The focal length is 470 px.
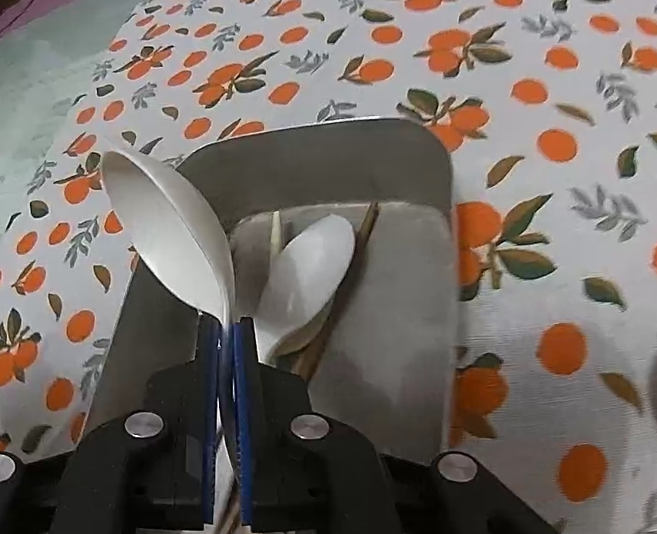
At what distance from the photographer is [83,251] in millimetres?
272

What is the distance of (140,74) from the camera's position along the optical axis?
0.363 m

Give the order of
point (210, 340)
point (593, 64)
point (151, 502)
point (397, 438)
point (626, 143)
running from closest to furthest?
point (151, 502) < point (210, 340) < point (397, 438) < point (626, 143) < point (593, 64)

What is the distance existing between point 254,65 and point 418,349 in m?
0.236

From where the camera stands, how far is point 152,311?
0.606ft

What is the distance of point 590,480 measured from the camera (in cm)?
14.3

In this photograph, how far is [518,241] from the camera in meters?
0.198

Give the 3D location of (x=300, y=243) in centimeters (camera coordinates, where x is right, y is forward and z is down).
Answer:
(-1.1, 19.6, -1.0)

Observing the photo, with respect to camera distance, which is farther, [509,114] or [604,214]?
[509,114]

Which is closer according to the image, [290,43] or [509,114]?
[509,114]

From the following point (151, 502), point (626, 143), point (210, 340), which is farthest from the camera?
point (626, 143)

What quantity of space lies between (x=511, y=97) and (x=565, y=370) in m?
0.148

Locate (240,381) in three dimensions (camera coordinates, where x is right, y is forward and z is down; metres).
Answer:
(-0.018, 0.097, 0.024)

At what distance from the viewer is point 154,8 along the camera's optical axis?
43.6cm

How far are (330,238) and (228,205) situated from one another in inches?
2.52

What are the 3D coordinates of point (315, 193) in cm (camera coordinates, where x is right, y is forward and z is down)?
(-0.6, 22.4, -3.5)

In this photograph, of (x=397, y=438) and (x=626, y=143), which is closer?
(x=397, y=438)

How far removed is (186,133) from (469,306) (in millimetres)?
217

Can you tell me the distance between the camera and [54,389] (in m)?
0.225

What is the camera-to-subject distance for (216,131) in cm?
29.2

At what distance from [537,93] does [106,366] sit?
0.250 metres

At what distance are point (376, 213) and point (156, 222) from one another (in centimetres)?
11.0

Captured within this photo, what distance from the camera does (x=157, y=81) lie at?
0.347 metres
